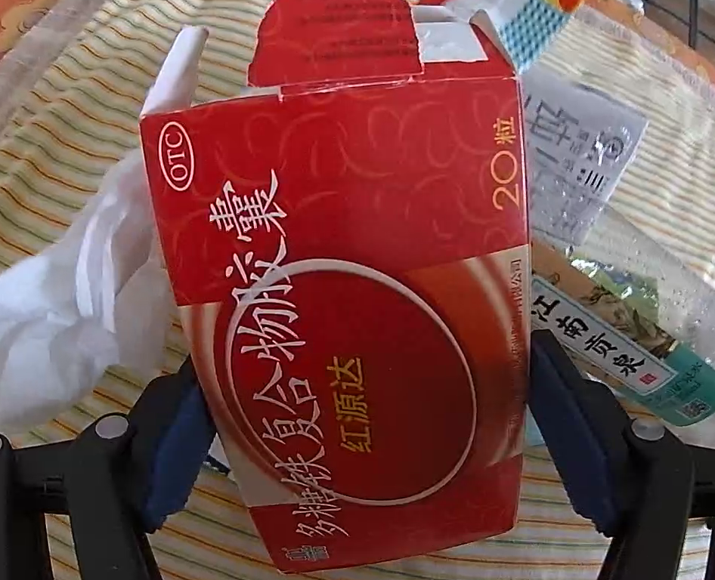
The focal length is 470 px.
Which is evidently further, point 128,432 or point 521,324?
point 521,324

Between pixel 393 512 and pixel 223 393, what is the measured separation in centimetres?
5.7

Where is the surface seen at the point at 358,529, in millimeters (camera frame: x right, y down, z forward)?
(0, 67, 116)

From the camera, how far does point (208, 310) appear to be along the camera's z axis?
0.085 m

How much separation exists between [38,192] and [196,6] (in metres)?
0.144

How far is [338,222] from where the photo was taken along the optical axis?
8.2 cm

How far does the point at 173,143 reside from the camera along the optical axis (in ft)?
0.234

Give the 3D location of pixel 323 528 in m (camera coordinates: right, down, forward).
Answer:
(-0.010, 0.065, 0.115)

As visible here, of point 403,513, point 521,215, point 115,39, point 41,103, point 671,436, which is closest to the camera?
point 671,436

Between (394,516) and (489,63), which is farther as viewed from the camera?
(394,516)

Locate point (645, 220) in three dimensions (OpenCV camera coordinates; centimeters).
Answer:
(16.6, -3.4, 23.0)

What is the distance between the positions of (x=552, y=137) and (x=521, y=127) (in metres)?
0.093

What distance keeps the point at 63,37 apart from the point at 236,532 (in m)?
0.271

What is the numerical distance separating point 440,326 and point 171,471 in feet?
0.196

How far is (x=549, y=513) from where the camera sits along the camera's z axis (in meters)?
0.165

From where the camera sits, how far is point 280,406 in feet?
0.314

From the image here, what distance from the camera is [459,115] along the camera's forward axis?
0.079m

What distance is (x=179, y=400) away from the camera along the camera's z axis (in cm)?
8.6

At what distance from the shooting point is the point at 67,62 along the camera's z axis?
188 mm

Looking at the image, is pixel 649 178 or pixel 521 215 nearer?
pixel 521 215

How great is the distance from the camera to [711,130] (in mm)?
289

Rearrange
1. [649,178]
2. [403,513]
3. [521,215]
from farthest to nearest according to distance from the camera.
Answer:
[649,178] > [403,513] > [521,215]

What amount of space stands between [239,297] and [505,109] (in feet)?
0.203
